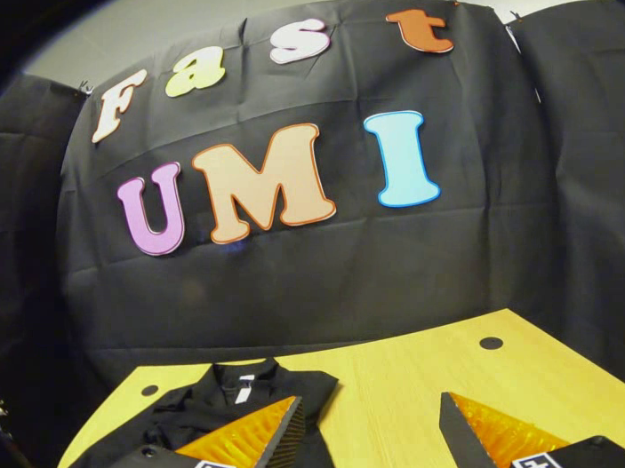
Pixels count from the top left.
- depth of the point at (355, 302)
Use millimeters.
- Roughly 739 millimeters.
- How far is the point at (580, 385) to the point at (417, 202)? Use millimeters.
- About 592 millimeters, straight-line.
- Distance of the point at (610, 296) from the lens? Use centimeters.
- Approximately 48 centimeters.
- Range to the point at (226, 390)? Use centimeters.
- Its depth is about 49 centimeters.
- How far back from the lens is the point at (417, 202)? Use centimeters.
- 70 centimeters, roughly.
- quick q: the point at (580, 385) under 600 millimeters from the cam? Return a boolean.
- true
